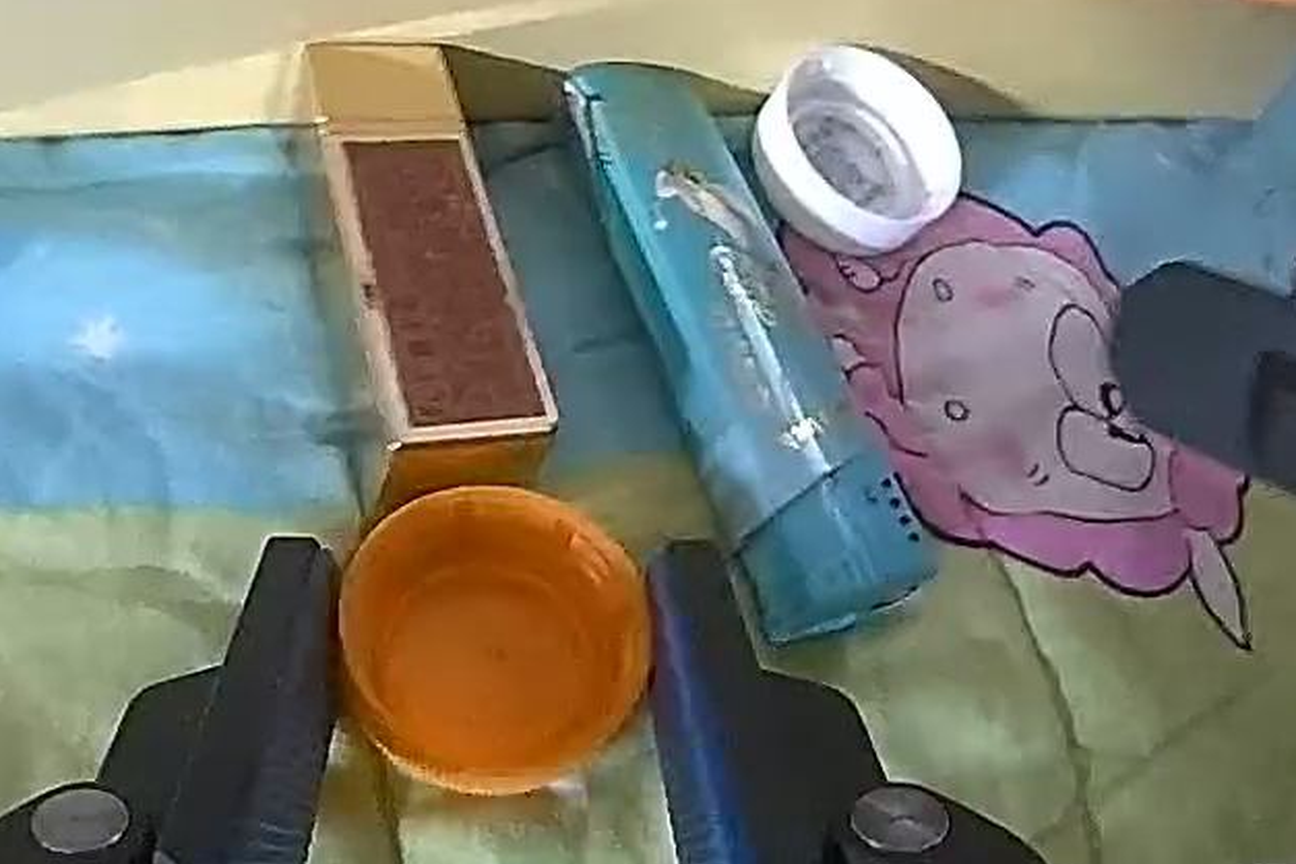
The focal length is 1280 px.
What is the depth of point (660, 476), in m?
0.15
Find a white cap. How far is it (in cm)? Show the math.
Location: (858, 149)
Edge pixels: (779, 78), (928, 228)
Size in the image = √((928 − 779)² + (228 − 78)²) = 211 px
Actual size ≈ 3.1 cm
Distance = focal length × actual size ÷ size in the image = 1280 × 3.1 ÷ 211 = 18.8 cm
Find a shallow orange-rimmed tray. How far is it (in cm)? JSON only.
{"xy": [445, 52], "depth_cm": 16.9}
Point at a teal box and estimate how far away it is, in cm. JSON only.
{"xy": [745, 352], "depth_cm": 15.1}
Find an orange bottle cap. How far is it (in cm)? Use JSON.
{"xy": [497, 662], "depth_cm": 12.1}
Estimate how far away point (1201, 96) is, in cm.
22.9
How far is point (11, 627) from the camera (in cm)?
11.8
